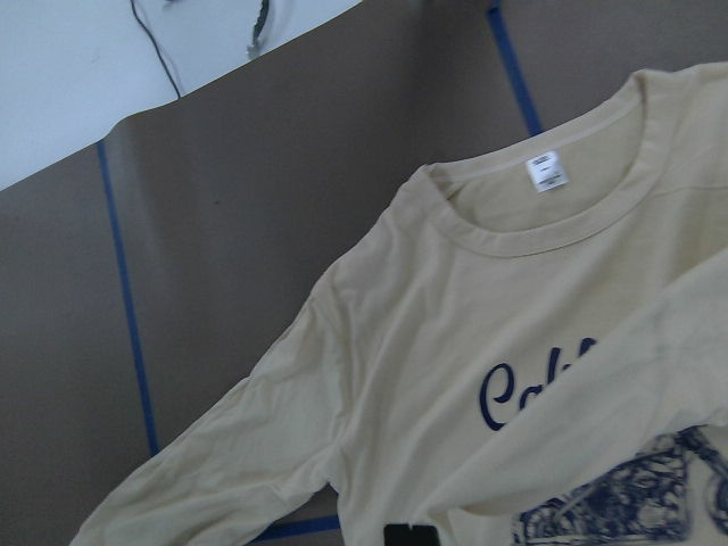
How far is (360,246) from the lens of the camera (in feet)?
1.380

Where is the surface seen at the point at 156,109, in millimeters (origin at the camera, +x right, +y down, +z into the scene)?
(-204, -158, 513)

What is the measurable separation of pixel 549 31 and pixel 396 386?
0.286 m

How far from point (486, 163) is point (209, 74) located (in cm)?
39.2

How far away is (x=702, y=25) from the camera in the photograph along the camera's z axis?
35.0 cm

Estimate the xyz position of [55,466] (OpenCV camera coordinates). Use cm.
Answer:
(-30.5, 19.2, 51.4)

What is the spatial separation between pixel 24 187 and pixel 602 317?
587mm

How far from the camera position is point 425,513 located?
368 millimetres

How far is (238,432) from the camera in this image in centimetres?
44.1

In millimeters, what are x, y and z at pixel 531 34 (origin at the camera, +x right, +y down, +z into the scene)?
(123, -176, 390)

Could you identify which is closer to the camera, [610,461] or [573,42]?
[610,461]

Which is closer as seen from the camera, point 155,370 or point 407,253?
point 407,253

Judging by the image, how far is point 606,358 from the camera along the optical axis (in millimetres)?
345

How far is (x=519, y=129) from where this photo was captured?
15.23 inches

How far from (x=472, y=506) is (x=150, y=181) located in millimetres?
403

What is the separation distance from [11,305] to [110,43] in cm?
36.6

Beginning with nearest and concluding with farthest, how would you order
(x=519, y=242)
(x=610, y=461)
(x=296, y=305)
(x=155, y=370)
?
(x=610, y=461) < (x=519, y=242) < (x=296, y=305) < (x=155, y=370)

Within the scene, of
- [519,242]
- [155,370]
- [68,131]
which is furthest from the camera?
[68,131]

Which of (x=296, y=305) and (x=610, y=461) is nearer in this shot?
(x=610, y=461)

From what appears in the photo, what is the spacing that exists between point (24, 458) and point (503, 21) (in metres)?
0.604

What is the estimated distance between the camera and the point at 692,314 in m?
0.330

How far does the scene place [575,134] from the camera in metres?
0.372

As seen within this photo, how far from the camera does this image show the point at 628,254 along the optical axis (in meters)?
0.348
